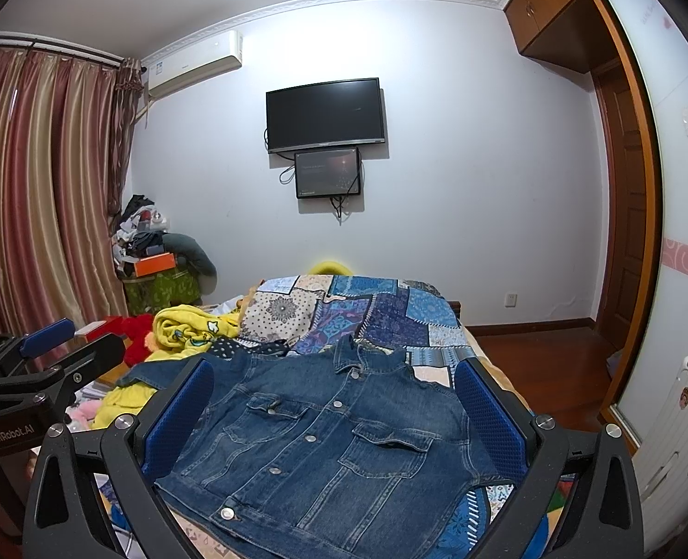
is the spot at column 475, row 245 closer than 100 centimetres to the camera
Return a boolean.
False
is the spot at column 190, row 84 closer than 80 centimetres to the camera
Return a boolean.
False
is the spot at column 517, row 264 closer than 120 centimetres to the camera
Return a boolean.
False
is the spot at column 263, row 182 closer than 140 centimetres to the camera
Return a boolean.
False
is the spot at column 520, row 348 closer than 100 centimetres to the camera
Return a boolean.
False
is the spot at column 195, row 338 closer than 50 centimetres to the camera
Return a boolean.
False
